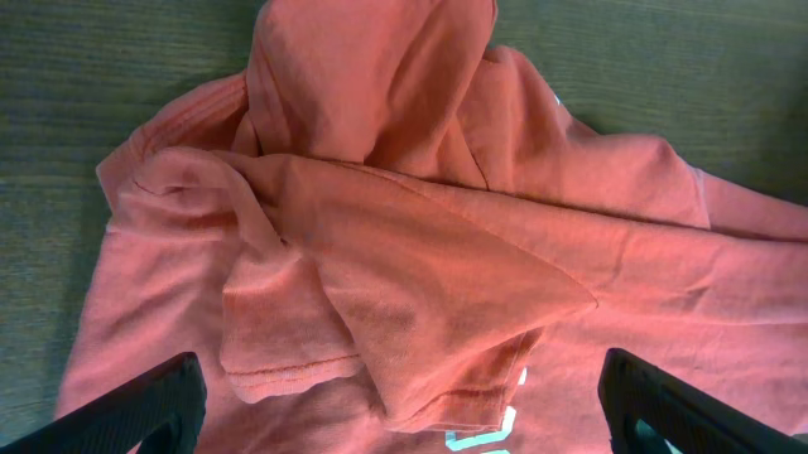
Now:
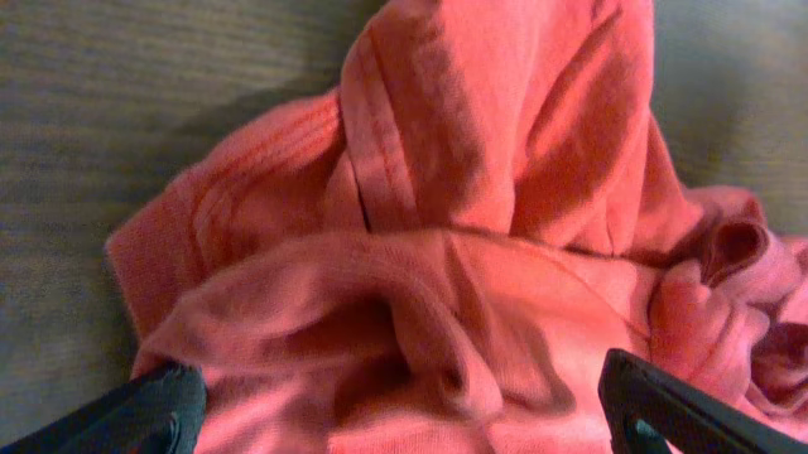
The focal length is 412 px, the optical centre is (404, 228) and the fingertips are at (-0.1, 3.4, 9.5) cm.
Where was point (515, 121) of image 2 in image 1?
[366, 82]
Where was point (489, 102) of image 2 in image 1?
[317, 68]
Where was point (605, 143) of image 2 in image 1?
[441, 95]
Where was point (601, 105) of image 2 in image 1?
[440, 67]
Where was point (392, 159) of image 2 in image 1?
[275, 114]
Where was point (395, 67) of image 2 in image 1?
[265, 51]
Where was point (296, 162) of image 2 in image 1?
[214, 118]
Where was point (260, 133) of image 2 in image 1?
[188, 101]
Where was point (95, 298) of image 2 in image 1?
[93, 201]
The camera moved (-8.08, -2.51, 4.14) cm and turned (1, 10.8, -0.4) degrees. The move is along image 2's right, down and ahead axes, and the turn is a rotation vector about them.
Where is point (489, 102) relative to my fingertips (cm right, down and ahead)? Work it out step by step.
Same point in image 1: (317, 68)
Lens distortion: small
Corrected for the turn = (317, 68) rotated by (-1, -10.8, 0.4) degrees = (234, 66)
Disparity in x = 234 − 489 = -255 px
Pixels from centre = 234 − 404 = -170 px
Depth = (focal length × move right − pixels from centre × move ahead) ÷ disparity = (412 × (-8.08) − (-170) × 4.14) ÷ (-255) = (-3328.96 − (-703.8)) ÷ (-255) = -2625.16 ÷ (-255) = 10.3 cm
Right of the camera = (x − centre x) × depth ÷ focal length = (489 − 404) × 10.3 ÷ 412 = 2.1 cm
Down from the camera = (y − centre y) × depth ÷ focal length = (102 − 228) × 10.3 ÷ 412 = -3.2 cm
From the fingertips = (right, down, depth) − fingertips = (2.1, -3.2, 10.3) − (-0.1, 3.4, 9.5) = (2.2, -6.6, 0.8) cm
Would the fingertips close on that exact spot? no
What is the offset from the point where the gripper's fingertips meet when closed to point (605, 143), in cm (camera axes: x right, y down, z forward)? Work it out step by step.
Same point in image 1: (441, 95)
Lens distortion: small
Corrected for the turn = (441, 95) rotated by (-1, -10.8, 0.4) degrees = (364, 103)
Disparity in x = 364 − 605 = -241 px
Pixels from centre = 364 − 404 = -40 px
Depth = (focal length × move right − pixels from centre × move ahead) ÷ disparity = (412 × (-8.08) − (-40) × 4.14) ÷ (-241) = (-3328.96 − (-165.6)) ÷ (-241) = -3163.36 ÷ (-241) = 13.1 cm
Right of the camera = (x − centre x) × depth ÷ focal length = (605 − 404) × 13.1 ÷ 412 = 6.4 cm
Down from the camera = (y − centre y) × depth ÷ focal length = (143 − 228) × 13.1 ÷ 412 = -2.7 cm
From the fingertips = (right, down, depth) − fingertips = (6.4, -2.7, 13.1) − (-0.1, 3.4, 9.5) = (6.5, -6.1, 3.6) cm
Would the fingertips close on that exact spot? no
